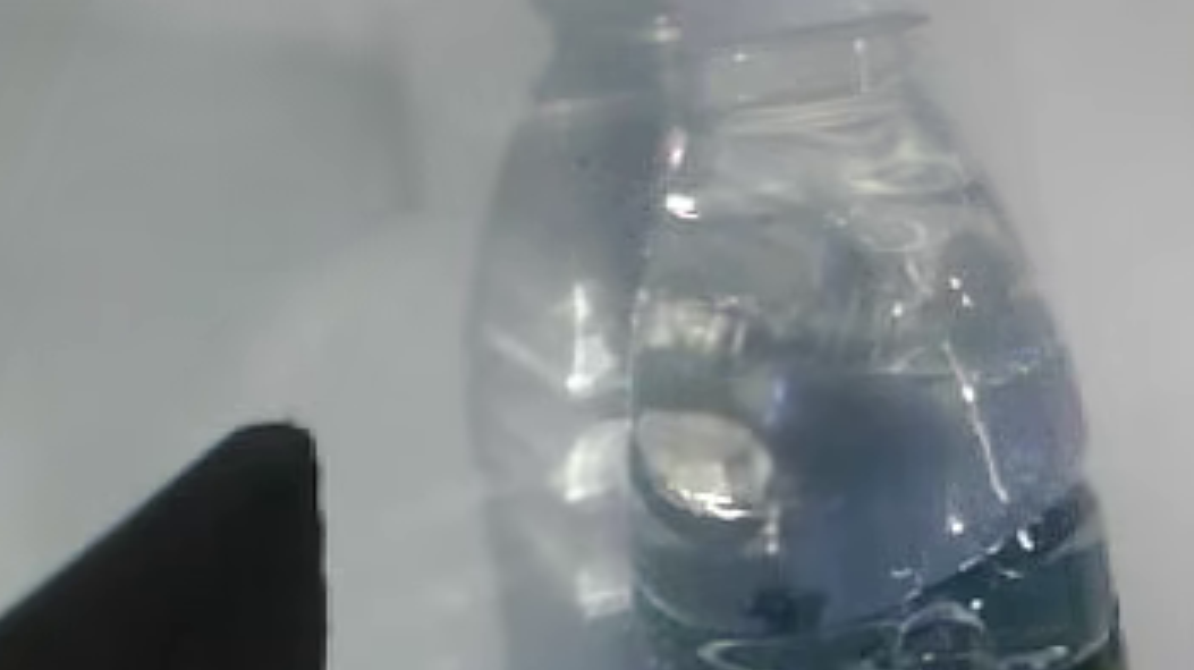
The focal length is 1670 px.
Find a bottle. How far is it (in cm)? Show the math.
Position in the image: (875, 596)
Edges: (639, 543), (1084, 485)
Size in the image = √((1084 − 639)² + (543 − 485)²) = 449 px
Physical size ≈ 5.6 cm
Distance = focal length × physical size ÷ size in the image = 1670 × 5.6 ÷ 449 = 20.8 cm
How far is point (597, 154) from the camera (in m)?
0.24
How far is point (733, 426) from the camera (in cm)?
21.8
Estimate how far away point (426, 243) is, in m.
0.23
